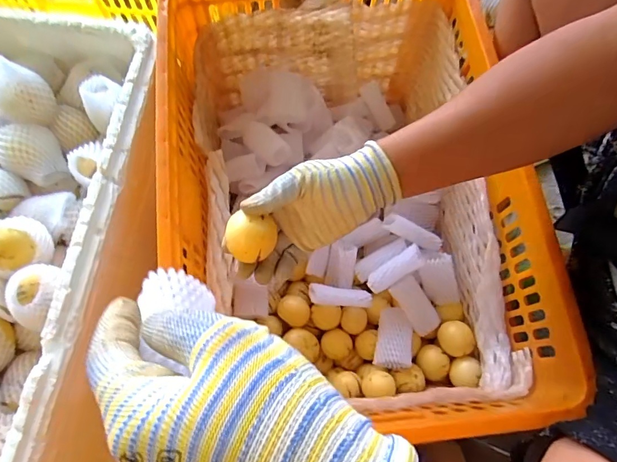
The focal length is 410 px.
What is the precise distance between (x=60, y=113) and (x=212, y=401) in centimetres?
58.5

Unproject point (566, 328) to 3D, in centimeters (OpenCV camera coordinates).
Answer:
(26.0, 9.9, 41.8)

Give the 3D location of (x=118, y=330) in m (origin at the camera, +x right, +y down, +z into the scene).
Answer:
(-0.089, 0.047, 0.187)

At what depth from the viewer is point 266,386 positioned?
0.141 metres

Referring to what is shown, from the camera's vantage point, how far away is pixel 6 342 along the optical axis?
461 millimetres

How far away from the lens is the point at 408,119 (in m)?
0.808

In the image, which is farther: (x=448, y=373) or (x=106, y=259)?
(x=448, y=373)

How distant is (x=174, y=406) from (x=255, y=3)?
1.972 ft

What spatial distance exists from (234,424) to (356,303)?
49.3 cm

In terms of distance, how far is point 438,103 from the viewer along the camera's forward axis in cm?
60.8

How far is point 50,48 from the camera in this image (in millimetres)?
588

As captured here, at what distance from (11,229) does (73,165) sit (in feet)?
0.333

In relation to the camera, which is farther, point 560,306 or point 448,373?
point 448,373

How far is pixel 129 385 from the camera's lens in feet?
0.505

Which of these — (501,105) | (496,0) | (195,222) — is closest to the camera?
(501,105)

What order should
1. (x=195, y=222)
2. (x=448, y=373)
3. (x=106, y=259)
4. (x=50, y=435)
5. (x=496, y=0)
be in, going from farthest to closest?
(x=496, y=0), (x=448, y=373), (x=195, y=222), (x=106, y=259), (x=50, y=435)

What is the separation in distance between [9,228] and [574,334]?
612mm

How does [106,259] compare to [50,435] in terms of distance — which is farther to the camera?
[106,259]

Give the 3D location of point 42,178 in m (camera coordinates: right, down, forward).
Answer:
(-0.351, -0.068, 0.532)

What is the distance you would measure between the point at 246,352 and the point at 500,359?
0.457 meters

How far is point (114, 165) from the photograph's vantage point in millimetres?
480

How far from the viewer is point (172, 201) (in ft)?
1.503

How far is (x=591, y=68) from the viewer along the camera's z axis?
0.328 m
